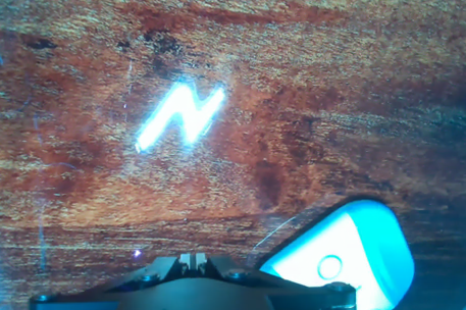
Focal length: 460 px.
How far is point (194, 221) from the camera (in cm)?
40.3
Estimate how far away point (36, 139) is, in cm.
32.9
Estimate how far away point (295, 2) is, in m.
0.357
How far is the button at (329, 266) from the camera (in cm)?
44.2
